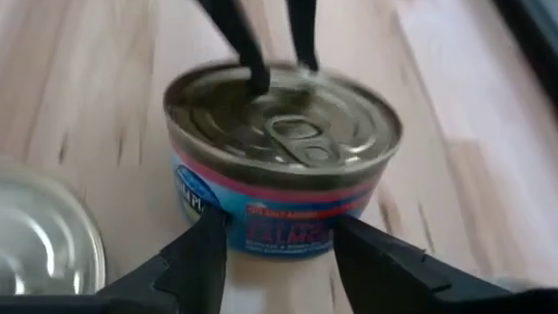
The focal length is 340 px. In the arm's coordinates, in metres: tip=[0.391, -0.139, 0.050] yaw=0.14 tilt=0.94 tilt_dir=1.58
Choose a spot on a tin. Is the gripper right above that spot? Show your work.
Tin: pixel (283, 153)
Spot straight below the gripper: (282, 226)
Gap right in the picture ≈ -0.003 m
Gap up in the picture ≈ 0.017 m
Picture right, in the arm's axes = (cos(yaw), sin(yaw)) = (cos(0.14), sin(0.14)) = (0.990, 0.140)
Picture up, in the arm's axes = (-sin(yaw), cos(yaw)) = (-0.140, 0.990)
Move = gap right × picture right + gap up × picture up = -0.003 × (0.990, 0.140) + 0.017 × (-0.140, 0.990) = (-0.005, 0.016) m
Goal = tip + move = (0.391, -0.139) + (-0.005, 0.016) = (0.386, -0.123) m
Distance to move = √((-0.005)² + 0.016²) = 0.017 m
Lined up (within 0.02 m)? 0.017 < 0.02, so yes
